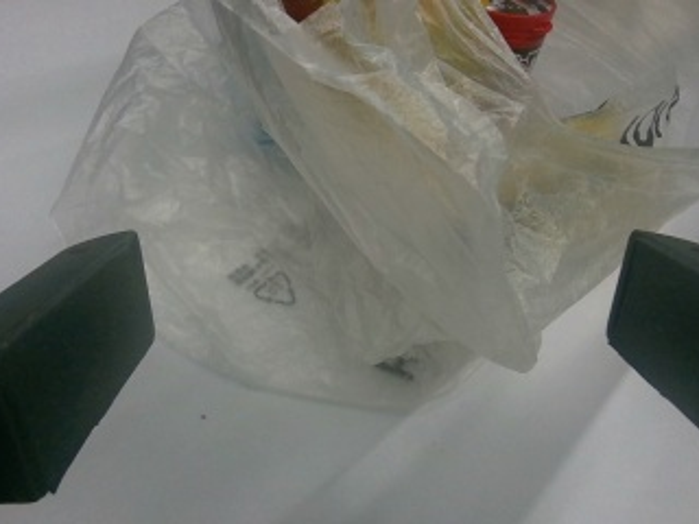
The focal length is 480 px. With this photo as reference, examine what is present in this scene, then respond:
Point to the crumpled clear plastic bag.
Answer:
[368,219]

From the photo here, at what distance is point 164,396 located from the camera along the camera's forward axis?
0.522 ft

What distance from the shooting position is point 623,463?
162mm

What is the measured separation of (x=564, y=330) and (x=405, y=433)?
0.287 feet

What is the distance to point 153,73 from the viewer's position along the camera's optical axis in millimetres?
197

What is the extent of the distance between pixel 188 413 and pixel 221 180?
98 millimetres

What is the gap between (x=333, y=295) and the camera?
18.3 cm

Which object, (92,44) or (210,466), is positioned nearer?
(210,466)

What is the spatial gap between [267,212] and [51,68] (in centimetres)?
19.6

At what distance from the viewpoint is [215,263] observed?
0.195 meters

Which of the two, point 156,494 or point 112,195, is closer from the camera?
point 156,494

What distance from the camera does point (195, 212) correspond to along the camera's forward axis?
0.198 m

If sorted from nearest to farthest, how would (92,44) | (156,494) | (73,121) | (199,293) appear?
(156,494), (199,293), (73,121), (92,44)

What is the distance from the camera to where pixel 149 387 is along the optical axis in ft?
0.526

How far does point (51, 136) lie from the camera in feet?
0.811

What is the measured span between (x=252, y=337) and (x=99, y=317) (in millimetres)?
103

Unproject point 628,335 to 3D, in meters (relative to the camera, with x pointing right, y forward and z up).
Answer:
(0.049, 0.082, -0.013)

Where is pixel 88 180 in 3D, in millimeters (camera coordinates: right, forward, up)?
(-102, 185, 32)
